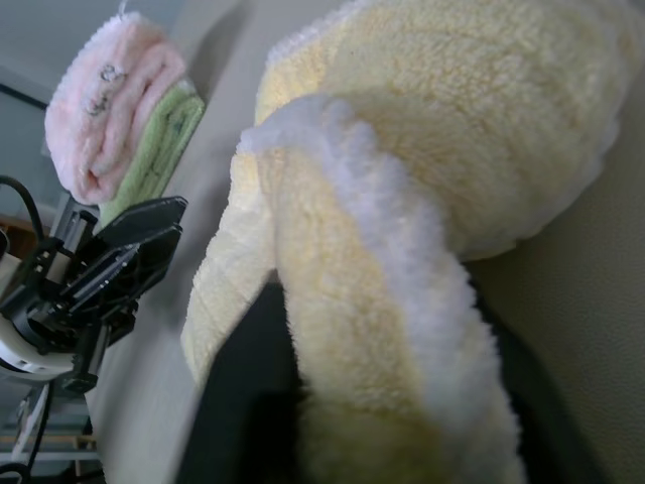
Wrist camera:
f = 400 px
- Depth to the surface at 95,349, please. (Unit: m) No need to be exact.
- 0.20 m
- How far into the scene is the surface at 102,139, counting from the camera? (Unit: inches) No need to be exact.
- 12 in
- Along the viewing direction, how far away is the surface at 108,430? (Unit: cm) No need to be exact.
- 29 cm
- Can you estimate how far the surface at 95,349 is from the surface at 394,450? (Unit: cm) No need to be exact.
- 20 cm
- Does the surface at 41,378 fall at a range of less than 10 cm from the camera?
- no
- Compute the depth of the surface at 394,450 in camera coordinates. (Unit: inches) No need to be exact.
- 2 in
